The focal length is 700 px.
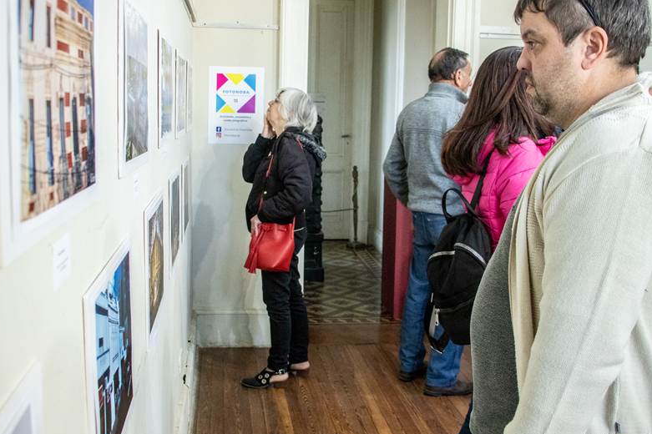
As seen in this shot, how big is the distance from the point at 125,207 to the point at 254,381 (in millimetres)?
2812

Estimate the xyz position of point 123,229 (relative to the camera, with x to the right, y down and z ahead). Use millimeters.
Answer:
(-404, 26, 1401)

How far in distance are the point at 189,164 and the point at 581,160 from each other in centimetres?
346

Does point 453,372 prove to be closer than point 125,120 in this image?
No

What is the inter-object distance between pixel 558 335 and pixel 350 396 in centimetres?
293

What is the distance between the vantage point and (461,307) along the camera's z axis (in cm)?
230

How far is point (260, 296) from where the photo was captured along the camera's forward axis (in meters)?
4.80

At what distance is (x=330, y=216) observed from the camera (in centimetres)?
857

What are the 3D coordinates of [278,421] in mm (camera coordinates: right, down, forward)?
(-244, 1046, 3621)

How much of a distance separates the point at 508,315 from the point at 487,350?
0.09 m

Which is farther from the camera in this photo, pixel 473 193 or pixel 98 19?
pixel 473 193

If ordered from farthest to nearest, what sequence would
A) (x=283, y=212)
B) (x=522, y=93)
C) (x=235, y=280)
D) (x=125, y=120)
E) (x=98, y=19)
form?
1. (x=235, y=280)
2. (x=283, y=212)
3. (x=522, y=93)
4. (x=125, y=120)
5. (x=98, y=19)

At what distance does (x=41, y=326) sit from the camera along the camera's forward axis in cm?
77

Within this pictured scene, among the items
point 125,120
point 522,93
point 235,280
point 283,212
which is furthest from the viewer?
point 235,280

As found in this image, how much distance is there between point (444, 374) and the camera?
4.01 m

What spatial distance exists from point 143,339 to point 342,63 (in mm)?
6816

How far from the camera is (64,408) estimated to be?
2.97ft

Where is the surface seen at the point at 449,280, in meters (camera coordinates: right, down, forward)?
(0.40, 0.21, 2.32)

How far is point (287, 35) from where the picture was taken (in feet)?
14.8

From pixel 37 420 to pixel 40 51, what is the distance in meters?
0.39

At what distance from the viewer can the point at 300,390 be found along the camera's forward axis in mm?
4026

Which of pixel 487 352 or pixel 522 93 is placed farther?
pixel 522 93

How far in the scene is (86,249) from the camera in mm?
1018
